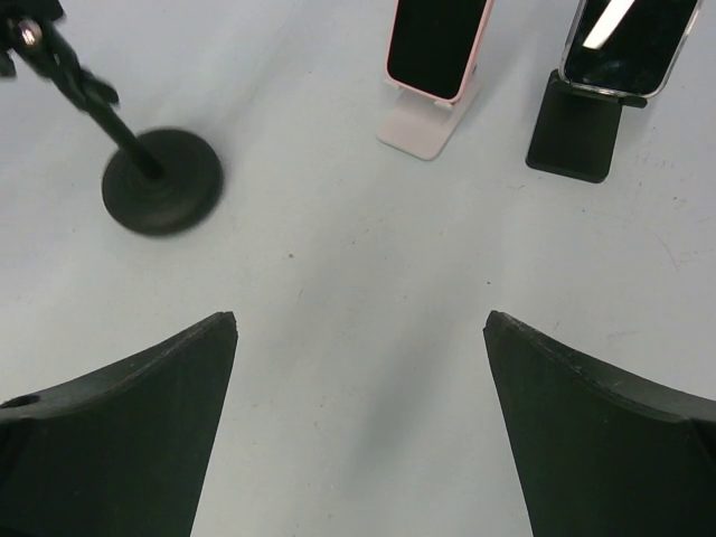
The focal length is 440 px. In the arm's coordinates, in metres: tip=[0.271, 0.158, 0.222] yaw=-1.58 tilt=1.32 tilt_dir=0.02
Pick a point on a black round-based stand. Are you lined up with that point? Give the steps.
Black round-based stand: pixel (165, 204)
Where the gripper would land, going straight down: (397, 404)
Gap right in the image ≈ -0.205 m
Gap up in the image ≈ 0.177 m
Image right, in the arm's axes = (cos(yaw), sin(yaw)) = (cos(-1.58), sin(-1.58)) = (-0.009, -1.000)
Image up, in the arm's axes = (-sin(yaw), cos(yaw)) = (1.000, -0.009)
Move = gap right × image right + gap up × image up = -0.205 × (-0.009, -1.000) + 0.177 × (1.000, -0.009) = (0.179, 0.203) m
Target = tip + move = (0.271, 0.158) + (0.179, 0.203) = (0.450, 0.361) m
Distance to move = √(0.179² + 0.203²) = 0.271 m
Lined up (within 0.02 m)? 0.271 ≥ 0.02, so no
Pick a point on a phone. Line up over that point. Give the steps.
Phone: pixel (436, 38)
Where the gripper would land, going straight down: (397, 404)
Gap right in the image ≈ 0.048 m
Gap up in the image ≈ 0.264 m
Image right, in the arm's axes = (cos(yaw), sin(yaw)) = (cos(-1.58), sin(-1.58)) = (-0.009, -1.000)
Image up, in the arm's axes = (-sin(yaw), cos(yaw)) = (1.000, -0.009)
Move = gap right × image right + gap up × image up = 0.048 × (-0.009, -1.000) + 0.264 × (1.000, -0.009) = (0.264, -0.050) m
Target = tip + move = (0.271, 0.158) + (0.264, -0.050) = (0.535, 0.108) m
Distance to move = √(0.264² + (-0.050)²) = 0.269 m
Lined up before moving (within 0.02 m)? 0.269 ≥ 0.02, so no
